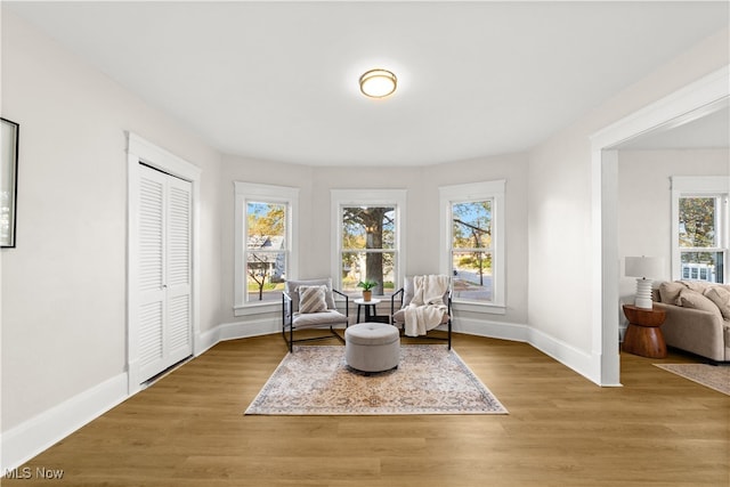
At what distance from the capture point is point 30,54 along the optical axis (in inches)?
79.4

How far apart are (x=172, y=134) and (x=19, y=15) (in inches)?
60.0

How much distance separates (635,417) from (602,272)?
1.21m

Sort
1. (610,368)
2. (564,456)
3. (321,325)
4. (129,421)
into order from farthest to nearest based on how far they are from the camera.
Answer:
(321,325) > (610,368) > (129,421) > (564,456)

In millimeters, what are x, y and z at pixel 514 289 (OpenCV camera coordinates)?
(2078, 632, 4598)

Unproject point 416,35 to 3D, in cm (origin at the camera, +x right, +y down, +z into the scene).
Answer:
(32, -130, 207)

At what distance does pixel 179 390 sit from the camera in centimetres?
293

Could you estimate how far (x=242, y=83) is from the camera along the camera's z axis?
269 centimetres

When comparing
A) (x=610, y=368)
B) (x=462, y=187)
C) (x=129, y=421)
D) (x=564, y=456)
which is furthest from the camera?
(x=462, y=187)

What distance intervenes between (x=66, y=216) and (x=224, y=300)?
252 cm

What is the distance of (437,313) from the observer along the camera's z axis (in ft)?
13.7

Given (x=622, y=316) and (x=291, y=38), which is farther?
(x=622, y=316)

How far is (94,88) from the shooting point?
97.6 inches

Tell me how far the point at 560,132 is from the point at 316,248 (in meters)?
3.57

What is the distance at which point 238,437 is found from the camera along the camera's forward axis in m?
2.21

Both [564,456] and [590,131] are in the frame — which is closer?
[564,456]

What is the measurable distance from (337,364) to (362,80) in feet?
9.14

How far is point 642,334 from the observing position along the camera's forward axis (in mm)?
3805

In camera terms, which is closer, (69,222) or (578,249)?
(69,222)

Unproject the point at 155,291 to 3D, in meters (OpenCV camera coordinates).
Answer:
(-2.04, 0.47, 3.23)

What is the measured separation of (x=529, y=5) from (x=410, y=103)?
1.31 metres

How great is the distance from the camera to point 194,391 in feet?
9.56

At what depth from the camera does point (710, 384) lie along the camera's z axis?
302cm
